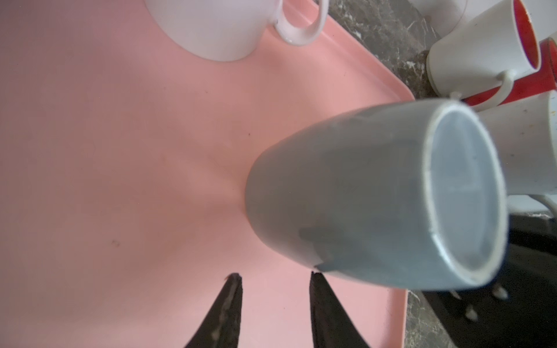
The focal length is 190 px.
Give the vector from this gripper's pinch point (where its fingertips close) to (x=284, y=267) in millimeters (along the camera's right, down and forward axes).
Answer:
(7, 12, 46)

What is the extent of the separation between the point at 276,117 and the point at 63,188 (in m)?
0.127

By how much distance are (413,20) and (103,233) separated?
399mm

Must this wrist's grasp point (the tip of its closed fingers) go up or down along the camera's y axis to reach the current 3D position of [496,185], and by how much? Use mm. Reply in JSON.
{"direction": "up", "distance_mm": 47}

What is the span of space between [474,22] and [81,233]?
1.311 feet

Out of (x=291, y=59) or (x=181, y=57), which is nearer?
(x=181, y=57)

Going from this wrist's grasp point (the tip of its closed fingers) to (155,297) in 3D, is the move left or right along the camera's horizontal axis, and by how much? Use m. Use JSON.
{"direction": "left", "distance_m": 0.064}

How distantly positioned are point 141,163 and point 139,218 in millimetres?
28

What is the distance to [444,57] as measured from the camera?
0.247 metres

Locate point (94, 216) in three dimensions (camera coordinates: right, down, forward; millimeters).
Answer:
(-91, 20, 97)

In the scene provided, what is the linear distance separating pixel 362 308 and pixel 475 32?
30.6 cm

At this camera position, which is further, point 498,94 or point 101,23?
point 498,94

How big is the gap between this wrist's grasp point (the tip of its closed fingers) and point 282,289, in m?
0.050

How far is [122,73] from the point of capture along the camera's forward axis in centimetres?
10.9

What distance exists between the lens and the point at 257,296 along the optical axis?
129 mm

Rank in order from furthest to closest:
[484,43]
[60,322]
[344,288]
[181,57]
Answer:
[484,43] → [344,288] → [181,57] → [60,322]

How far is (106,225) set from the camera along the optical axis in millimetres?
99

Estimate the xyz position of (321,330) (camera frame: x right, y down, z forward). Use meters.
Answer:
(0.017, 0.056, 0.074)

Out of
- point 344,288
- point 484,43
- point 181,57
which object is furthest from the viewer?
point 484,43

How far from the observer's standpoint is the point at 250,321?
12.5cm

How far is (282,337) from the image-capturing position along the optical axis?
0.133 m

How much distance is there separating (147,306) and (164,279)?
0.014 meters

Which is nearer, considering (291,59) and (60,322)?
(60,322)

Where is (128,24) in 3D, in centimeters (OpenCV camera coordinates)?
(-8.6, -8.2, 11.3)

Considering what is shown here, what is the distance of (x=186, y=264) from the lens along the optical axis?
0.370 feet

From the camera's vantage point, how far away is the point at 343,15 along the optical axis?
8.07 inches

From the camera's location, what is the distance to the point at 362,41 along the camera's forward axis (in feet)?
0.703
